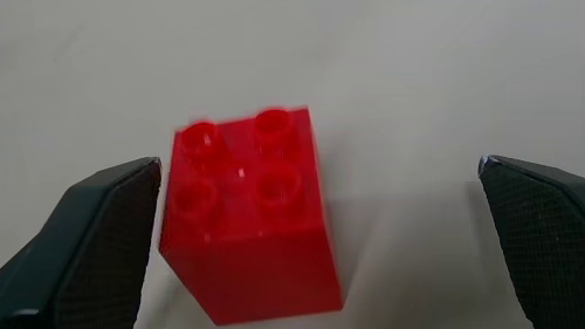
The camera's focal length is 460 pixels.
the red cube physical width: 0.03 m.
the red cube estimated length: 0.04 m.
